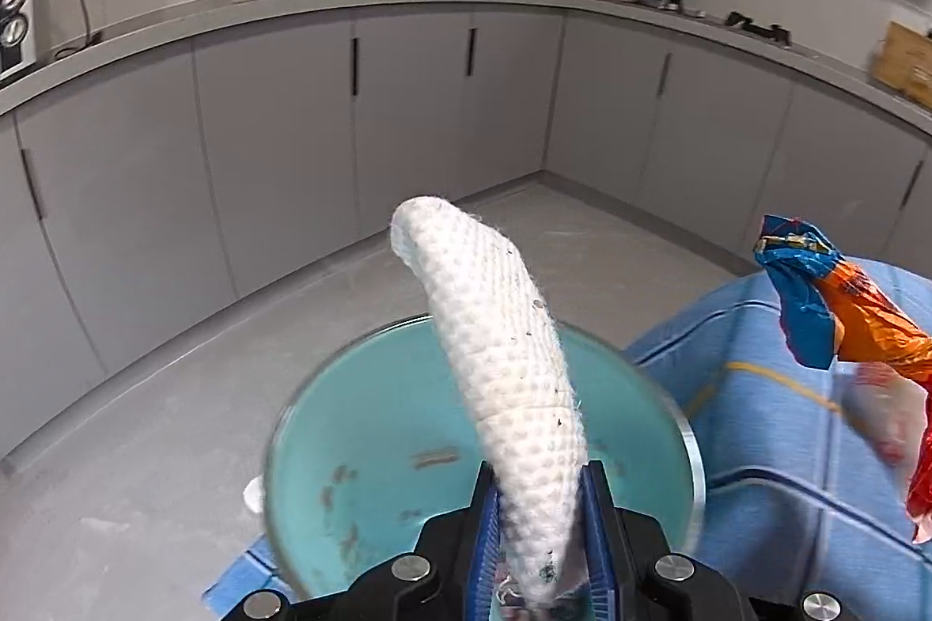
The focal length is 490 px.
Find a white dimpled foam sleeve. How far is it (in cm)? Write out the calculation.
Location: (496, 331)
Edge pixels: (466, 406), (566, 369)
Size in the image = √((566 - 466)² + (406 - 369)²) = 107 px
Actual size ≈ 2.7 cm
Distance = focal length × actual size / size in the image = 490 × 2.7 / 107 = 12.4 cm
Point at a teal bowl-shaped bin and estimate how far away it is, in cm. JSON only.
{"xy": [373, 452], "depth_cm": 32.0}
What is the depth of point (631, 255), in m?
1.587
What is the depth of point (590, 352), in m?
0.301
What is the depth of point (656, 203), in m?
1.610
